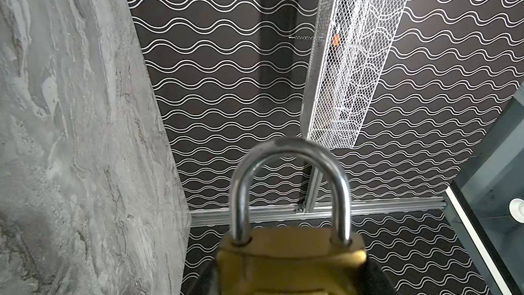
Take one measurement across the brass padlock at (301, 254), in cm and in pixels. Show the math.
Physical size ≈ 4.7 cm
Endpoints: (218, 253), (365, 256)
Size in the image = sqrt((365 - 218)^2 + (256 - 253)^2) = 147 px
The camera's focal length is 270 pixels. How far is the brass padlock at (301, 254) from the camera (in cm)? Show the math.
Depth = focal length * physical size / size in the image = 270 * 4.7 / 147 = 8.6 cm
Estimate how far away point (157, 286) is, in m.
0.540
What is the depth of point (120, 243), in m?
0.392
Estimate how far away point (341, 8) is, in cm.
37.4
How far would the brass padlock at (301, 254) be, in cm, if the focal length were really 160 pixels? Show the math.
Depth = focal length * physical size / size in the image = 160 * 4.7 / 147 = 5.1 cm
